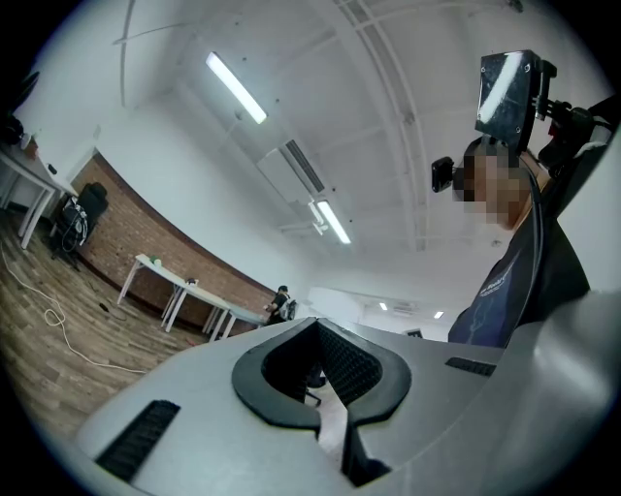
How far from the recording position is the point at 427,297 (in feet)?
8.520

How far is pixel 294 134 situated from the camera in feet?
6.640

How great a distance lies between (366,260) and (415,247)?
4.300 feet

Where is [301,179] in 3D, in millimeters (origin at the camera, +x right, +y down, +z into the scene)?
(-233, -1048, 2147)

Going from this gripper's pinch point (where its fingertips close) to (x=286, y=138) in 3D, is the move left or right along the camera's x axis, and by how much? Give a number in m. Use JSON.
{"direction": "left", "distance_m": 0.502}

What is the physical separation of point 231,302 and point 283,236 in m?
2.023

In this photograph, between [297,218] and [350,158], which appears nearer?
[350,158]

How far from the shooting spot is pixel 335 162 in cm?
237.9

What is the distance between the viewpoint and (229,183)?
102.46 inches

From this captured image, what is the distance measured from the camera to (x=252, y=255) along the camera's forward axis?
3.095 meters

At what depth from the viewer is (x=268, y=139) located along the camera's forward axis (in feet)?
7.188

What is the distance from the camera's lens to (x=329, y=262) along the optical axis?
448.2cm

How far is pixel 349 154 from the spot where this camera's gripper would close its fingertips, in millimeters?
2672

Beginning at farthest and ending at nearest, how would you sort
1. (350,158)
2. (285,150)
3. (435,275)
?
(435,275), (350,158), (285,150)

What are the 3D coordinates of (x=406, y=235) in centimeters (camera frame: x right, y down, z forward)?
(212.7, -26.9, 317.1)

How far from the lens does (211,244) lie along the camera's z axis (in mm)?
2394

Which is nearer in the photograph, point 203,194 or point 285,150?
point 285,150

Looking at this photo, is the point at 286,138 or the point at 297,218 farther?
the point at 297,218

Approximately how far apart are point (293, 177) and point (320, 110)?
1116mm

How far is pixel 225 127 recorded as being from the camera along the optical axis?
6.398ft

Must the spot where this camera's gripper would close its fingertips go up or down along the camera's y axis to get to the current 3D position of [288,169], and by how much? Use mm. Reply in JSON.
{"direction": "up", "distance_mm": 1212}

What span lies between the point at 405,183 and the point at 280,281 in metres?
3.480

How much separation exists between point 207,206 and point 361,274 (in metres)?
3.797

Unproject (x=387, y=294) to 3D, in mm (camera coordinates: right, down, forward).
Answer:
(1642, 1084, 3112)

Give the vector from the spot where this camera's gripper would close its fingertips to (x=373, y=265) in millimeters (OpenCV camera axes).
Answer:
(1472, 438, 3568)

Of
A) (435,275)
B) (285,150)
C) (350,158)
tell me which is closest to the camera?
(285,150)

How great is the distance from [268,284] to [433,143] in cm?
413.3
